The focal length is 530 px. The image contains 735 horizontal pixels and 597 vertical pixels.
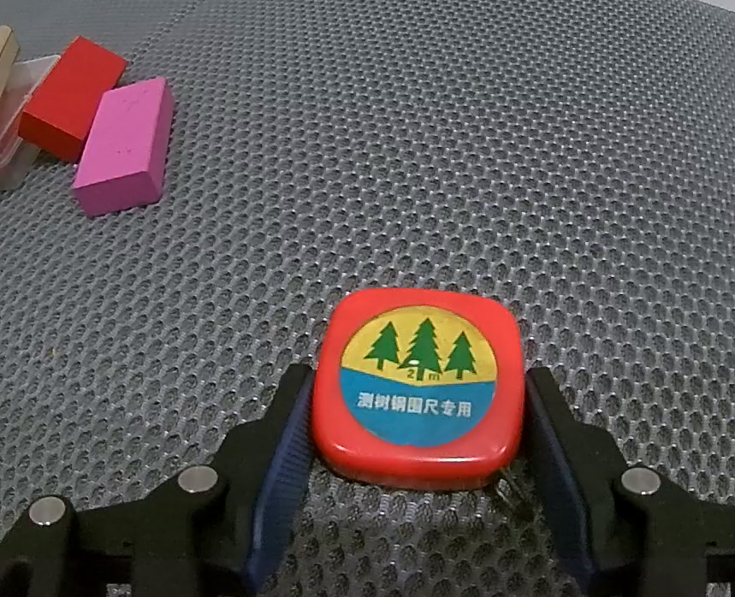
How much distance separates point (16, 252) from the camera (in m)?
0.185

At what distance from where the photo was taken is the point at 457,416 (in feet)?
0.360

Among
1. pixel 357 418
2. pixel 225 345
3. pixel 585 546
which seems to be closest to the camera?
pixel 585 546

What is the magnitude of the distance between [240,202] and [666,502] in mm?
163

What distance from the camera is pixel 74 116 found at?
199 mm

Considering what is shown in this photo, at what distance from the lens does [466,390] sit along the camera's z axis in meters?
0.112

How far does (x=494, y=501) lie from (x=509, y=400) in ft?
0.098

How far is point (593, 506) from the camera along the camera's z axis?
0.241ft

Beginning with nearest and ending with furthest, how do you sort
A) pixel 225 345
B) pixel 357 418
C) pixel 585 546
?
1. pixel 585 546
2. pixel 357 418
3. pixel 225 345

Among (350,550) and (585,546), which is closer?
(585,546)

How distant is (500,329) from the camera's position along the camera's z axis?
0.392 ft

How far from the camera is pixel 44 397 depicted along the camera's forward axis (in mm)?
152

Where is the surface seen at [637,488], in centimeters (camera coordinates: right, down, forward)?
(4.2, 3.2, 7.3)

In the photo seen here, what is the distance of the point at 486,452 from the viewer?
106 mm

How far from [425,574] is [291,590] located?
33 millimetres

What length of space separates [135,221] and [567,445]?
16.6 cm

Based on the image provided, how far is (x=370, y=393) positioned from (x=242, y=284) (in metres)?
0.072

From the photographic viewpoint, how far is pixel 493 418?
109mm

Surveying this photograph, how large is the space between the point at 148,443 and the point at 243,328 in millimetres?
47

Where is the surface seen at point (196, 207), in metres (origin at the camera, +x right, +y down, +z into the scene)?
(-0.064, -0.032, 0.186)

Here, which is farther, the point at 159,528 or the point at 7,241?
the point at 7,241

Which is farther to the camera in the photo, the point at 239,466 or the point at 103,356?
the point at 103,356

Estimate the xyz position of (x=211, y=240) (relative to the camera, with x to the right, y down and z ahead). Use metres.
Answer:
(-0.055, -0.019, 0.178)
